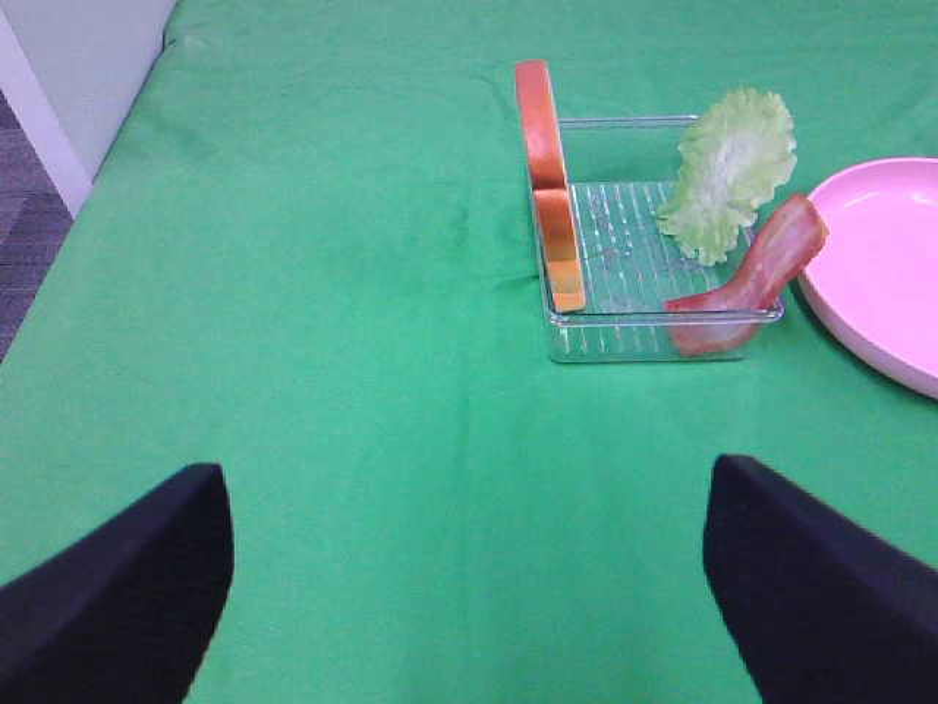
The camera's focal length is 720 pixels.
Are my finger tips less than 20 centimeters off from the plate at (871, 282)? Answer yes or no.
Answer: no
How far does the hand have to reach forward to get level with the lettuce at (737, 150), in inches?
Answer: 14.7
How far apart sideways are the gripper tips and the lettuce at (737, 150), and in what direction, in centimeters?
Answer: right 18.0
